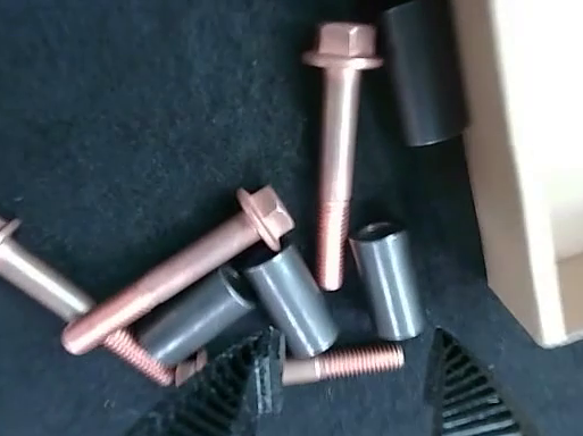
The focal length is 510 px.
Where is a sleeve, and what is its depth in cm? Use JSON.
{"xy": [389, 281], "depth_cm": 16.6}
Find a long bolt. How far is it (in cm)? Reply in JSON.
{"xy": [338, 148], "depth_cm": 14.9}
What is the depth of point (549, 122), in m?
0.160
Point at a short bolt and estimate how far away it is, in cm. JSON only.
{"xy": [342, 361], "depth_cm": 18.2}
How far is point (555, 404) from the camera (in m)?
0.207
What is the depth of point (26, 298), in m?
0.169
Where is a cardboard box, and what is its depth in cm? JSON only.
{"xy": [507, 170], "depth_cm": 13.0}
